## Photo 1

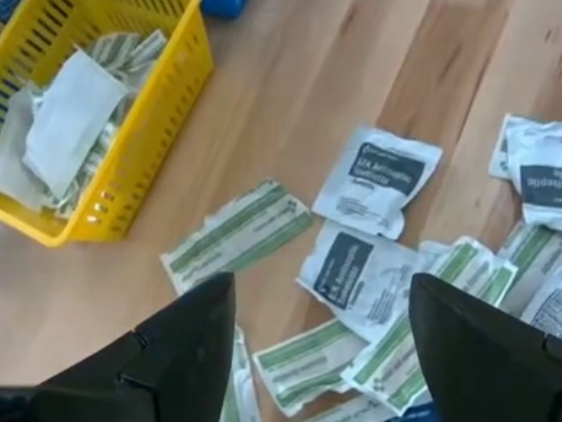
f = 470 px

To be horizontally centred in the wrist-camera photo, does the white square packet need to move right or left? Left.
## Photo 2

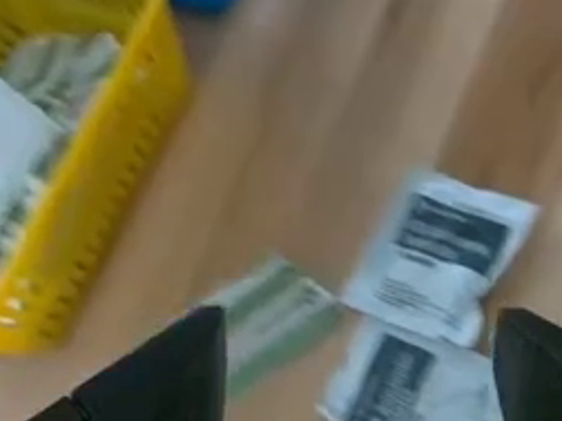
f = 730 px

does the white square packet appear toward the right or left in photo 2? Right.
